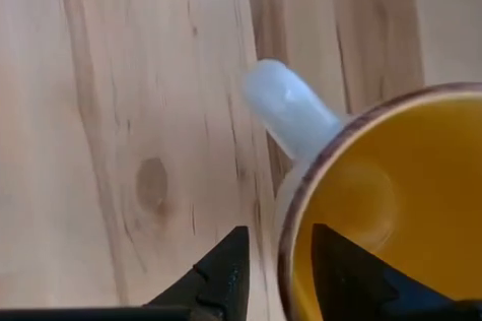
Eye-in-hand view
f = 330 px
Relative to my gripper, is the mug on the left or the right?
Answer: right
Depth reading at the mug in cm? Leave out the unit.
Answer: 14.2
